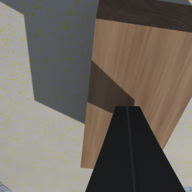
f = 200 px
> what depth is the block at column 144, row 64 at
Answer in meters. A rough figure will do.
That's 0.09 meters.
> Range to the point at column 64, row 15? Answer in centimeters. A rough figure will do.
Estimated at 12 centimeters.
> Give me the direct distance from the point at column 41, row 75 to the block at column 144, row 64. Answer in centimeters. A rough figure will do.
Approximately 9 centimeters.
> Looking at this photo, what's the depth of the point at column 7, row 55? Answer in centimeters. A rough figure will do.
Depth: 14 centimeters.
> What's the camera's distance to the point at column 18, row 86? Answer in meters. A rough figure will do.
Looks like 0.16 meters.
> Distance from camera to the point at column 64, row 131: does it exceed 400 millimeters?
no
